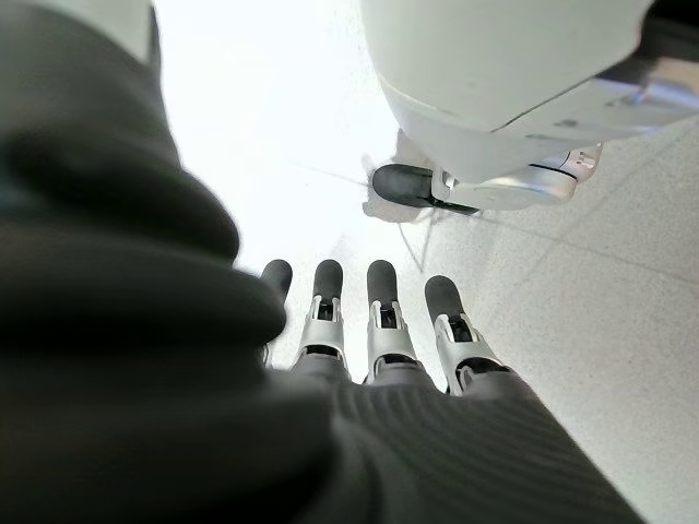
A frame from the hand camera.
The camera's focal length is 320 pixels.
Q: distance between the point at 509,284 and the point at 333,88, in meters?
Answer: Around 0.463 meters.
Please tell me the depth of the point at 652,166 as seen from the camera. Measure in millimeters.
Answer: 513 millimeters, roughly.
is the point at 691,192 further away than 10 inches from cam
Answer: yes
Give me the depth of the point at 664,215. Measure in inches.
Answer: Roughly 20.3 inches from the viewpoint.
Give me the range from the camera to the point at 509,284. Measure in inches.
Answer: Roughly 22.2 inches.
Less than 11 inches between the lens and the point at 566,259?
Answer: no
